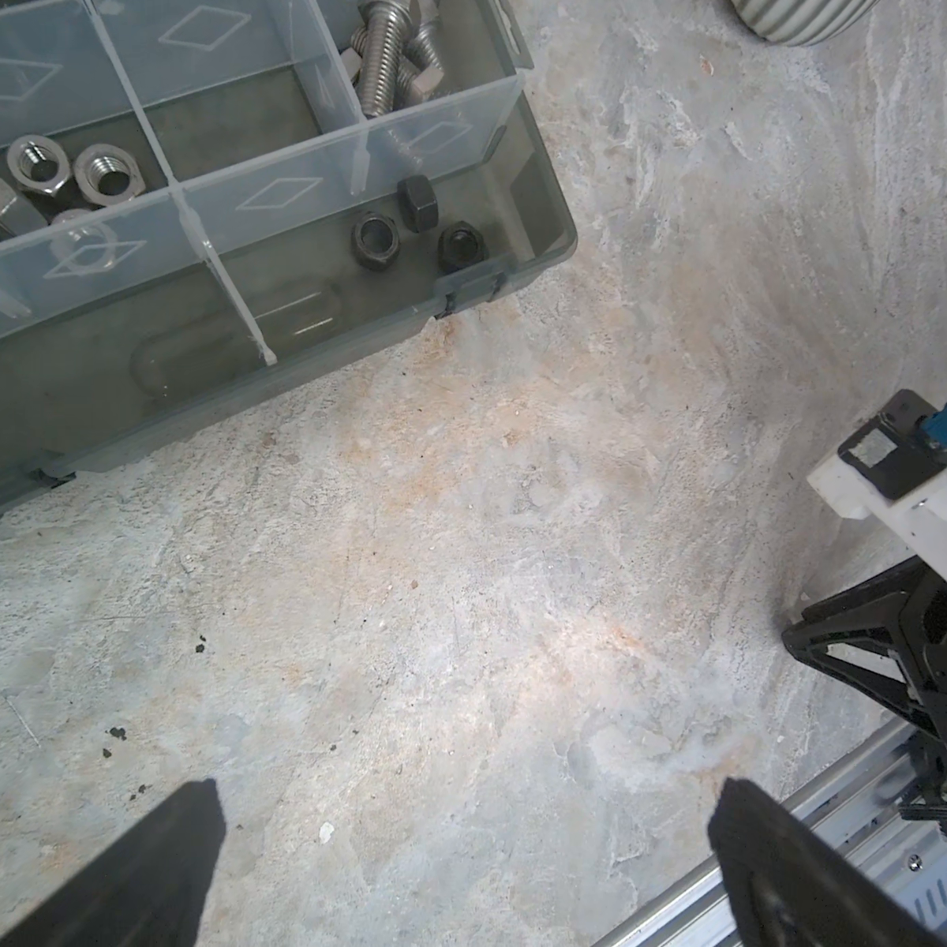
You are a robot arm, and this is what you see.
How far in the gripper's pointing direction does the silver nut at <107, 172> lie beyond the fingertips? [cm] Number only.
20.1

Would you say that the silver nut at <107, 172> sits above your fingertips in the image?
Yep.

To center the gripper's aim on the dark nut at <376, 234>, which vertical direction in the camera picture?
up

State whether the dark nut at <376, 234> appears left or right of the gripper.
left

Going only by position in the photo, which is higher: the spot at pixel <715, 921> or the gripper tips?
The gripper tips.

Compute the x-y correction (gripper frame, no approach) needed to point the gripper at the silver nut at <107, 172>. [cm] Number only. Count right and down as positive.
-15.0, -10.4

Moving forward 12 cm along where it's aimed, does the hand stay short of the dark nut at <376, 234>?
Yep.

